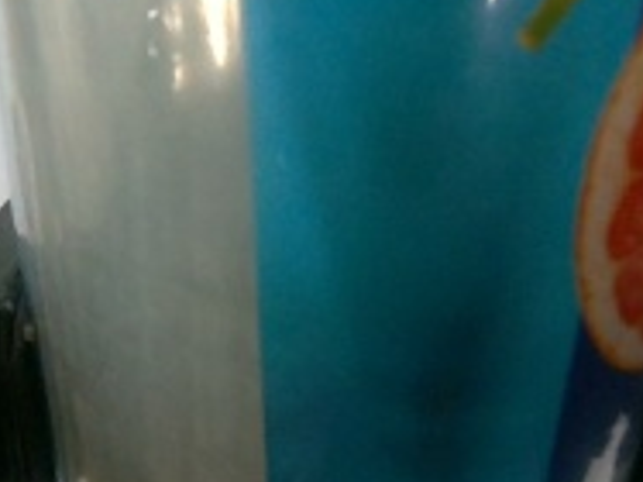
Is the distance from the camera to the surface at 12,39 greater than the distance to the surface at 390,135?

yep

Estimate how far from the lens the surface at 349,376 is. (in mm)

56mm

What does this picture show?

It is a blurry close-up of a shiny container or package with a pale, translucent-looking section on the left and a blue label on the right that has part of a citrus slice printed on it.

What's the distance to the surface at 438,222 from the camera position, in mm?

53mm

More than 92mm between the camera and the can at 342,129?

nope

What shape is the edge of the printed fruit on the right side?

Curved, like part of an oval

